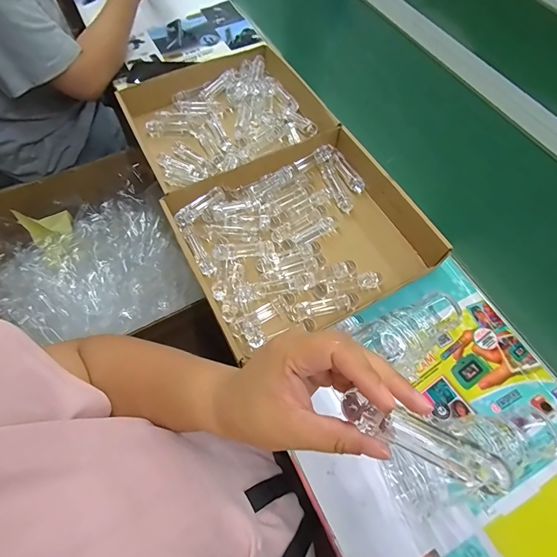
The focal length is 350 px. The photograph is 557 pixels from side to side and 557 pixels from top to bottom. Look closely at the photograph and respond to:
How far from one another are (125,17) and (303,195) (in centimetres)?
59.0

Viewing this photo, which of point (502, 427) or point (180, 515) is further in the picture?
point (502, 427)

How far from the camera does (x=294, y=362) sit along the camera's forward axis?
0.654 ft

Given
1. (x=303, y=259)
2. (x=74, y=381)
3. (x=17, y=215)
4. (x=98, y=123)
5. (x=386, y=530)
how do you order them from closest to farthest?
(x=74, y=381) < (x=386, y=530) < (x=303, y=259) < (x=17, y=215) < (x=98, y=123)

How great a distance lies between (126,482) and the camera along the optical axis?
22.0cm

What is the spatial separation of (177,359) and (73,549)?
14.4cm

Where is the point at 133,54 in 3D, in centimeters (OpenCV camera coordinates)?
(-31.2, -48.1, 74.3)

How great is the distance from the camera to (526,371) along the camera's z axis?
0.434 meters

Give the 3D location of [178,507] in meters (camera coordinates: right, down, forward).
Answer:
(-0.066, 0.151, 0.228)

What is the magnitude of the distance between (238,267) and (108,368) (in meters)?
0.224

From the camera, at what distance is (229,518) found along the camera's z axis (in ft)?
0.815

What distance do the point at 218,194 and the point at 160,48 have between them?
0.468 meters

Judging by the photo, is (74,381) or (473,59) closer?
(74,381)

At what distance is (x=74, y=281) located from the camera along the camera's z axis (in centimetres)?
67.3

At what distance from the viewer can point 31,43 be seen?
60.8 cm

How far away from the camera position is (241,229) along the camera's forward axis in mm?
517

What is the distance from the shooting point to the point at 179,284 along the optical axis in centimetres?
66.6

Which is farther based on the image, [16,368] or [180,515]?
[16,368]

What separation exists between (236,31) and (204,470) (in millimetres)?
891

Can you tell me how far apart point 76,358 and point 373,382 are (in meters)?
0.284

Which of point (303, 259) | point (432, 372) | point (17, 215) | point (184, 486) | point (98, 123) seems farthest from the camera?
point (98, 123)

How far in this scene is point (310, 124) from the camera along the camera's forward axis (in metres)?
0.616

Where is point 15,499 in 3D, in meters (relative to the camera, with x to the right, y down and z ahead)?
(-0.135, 0.114, 0.178)
